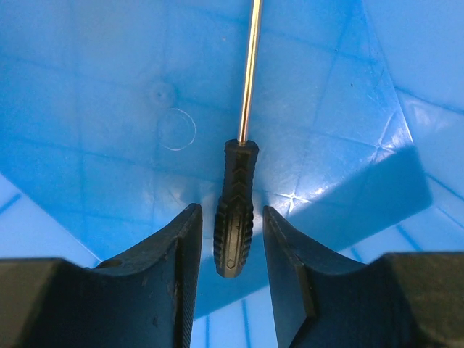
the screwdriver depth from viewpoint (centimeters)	13
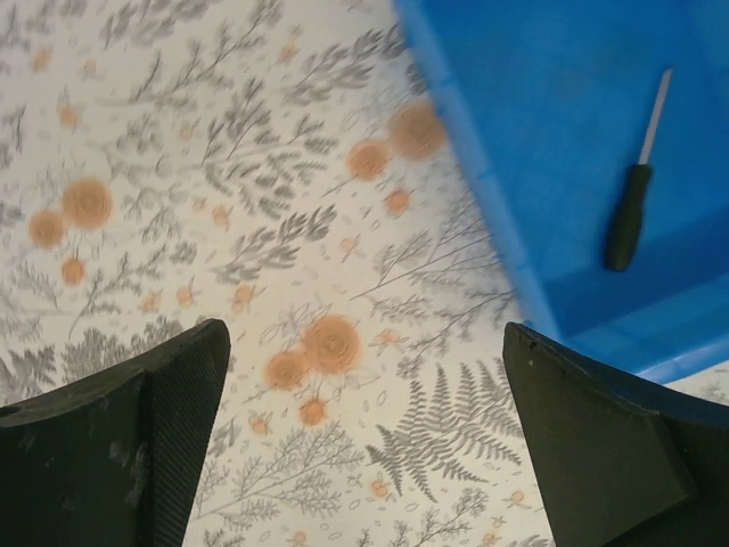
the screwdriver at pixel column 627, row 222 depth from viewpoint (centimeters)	30
